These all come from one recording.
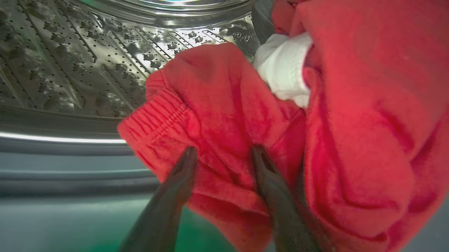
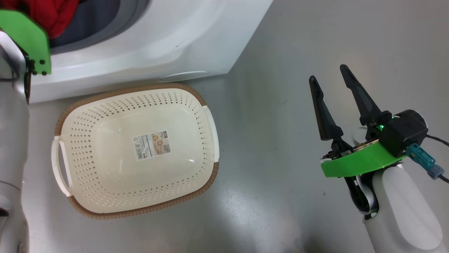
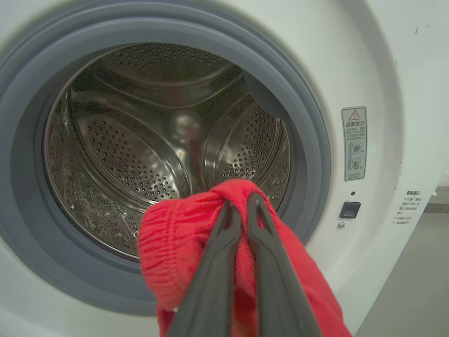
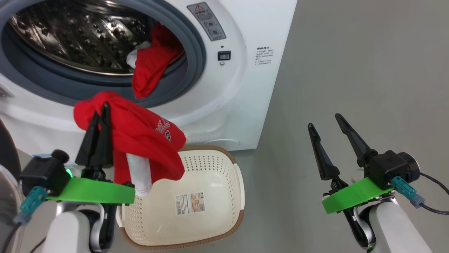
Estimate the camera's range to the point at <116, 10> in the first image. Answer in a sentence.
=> The depth of the point at <116, 10> in the first image is 28.6 centimeters.
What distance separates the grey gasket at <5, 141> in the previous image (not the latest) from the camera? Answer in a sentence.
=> The grey gasket at <5, 141> in the previous image (not the latest) lies at roughly 19.0 centimeters from the camera.
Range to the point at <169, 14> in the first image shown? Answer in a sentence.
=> From the lens, the point at <169, 14> in the first image shown is about 31.9 centimeters away.
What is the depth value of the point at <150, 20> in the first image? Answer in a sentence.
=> The depth at the point at <150, 20> in the first image is 31.1 centimeters.
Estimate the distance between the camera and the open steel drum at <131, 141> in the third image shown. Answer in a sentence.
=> The camera is separated from the open steel drum at <131, 141> in the third image shown by 57.0 centimeters.
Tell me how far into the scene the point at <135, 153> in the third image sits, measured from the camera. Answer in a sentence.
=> The point at <135, 153> in the third image sits 58.1 centimeters from the camera.
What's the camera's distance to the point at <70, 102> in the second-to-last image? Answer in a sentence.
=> From the lens, the point at <70, 102> in the second-to-last image is about 51.5 centimeters away.
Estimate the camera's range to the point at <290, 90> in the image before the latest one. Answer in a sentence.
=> From where the picture was taken, the point at <290, 90> in the image before the latest one is about 19.9 centimeters away.
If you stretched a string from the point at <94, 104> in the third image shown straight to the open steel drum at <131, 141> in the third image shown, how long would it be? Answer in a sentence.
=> The estimated distance from the open steel drum at <131, 141> in the third image shown to the point at <94, 104> in the third image shown is 10.8 centimeters.
